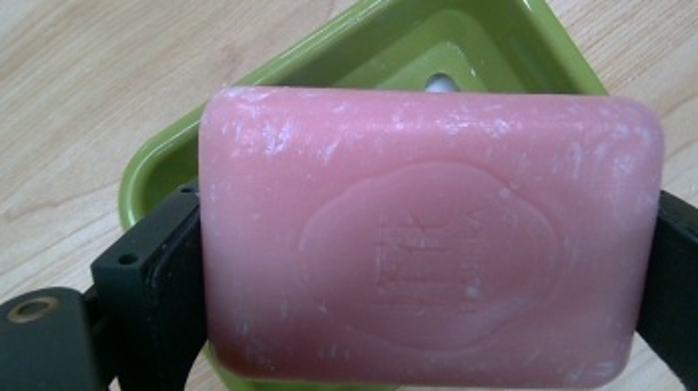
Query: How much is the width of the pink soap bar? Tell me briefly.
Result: Somewhere near 49 mm.
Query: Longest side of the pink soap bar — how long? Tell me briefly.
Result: Around 75 mm, longest side.
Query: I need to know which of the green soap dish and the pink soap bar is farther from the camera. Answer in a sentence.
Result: The green soap dish is further away.
